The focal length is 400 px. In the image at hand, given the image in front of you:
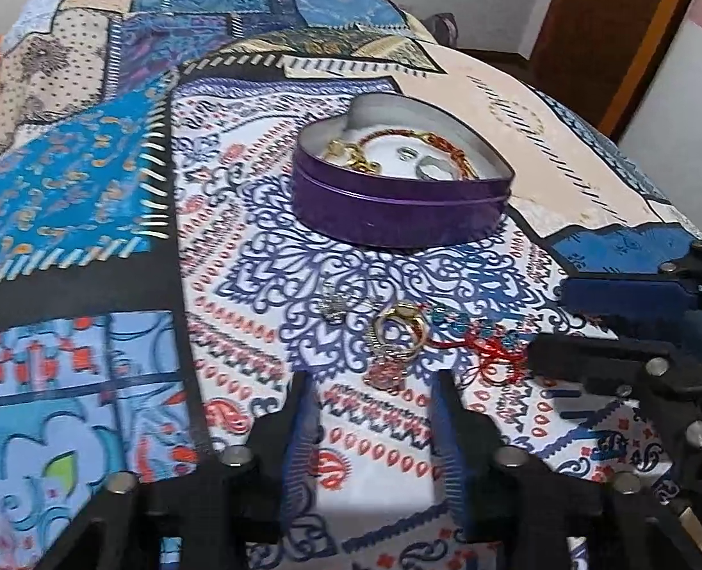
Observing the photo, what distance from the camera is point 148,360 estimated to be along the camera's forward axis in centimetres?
12.9

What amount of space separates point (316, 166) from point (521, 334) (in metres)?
0.105

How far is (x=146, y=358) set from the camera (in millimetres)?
129

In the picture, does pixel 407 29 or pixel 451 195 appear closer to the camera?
pixel 451 195

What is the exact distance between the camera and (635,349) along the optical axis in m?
0.095

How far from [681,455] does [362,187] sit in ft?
0.454

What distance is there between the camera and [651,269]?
163 mm

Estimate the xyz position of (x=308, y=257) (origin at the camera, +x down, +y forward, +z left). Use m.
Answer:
(-0.012, 0.163, 0.018)

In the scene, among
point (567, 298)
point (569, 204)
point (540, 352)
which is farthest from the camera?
point (569, 204)

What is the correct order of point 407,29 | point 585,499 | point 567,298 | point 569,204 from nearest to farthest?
point 585,499
point 567,298
point 569,204
point 407,29

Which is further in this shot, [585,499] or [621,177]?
[621,177]

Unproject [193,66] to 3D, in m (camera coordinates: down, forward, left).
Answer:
(-0.157, 0.238, 0.117)

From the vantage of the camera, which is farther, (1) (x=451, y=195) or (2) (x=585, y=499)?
(1) (x=451, y=195)

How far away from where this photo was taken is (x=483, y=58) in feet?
5.891

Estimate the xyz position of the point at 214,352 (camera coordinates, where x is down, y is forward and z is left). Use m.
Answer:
(0.025, 0.140, 0.051)

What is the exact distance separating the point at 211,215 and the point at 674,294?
7.90 inches

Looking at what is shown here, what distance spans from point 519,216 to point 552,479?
15.5 centimetres

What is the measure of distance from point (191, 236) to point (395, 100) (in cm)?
13.4

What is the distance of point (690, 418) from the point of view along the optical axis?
6.7cm

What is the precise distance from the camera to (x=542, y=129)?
29.1 centimetres

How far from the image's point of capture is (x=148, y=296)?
0.144 meters

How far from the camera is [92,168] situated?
0.193 m

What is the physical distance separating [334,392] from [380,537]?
0.052 m
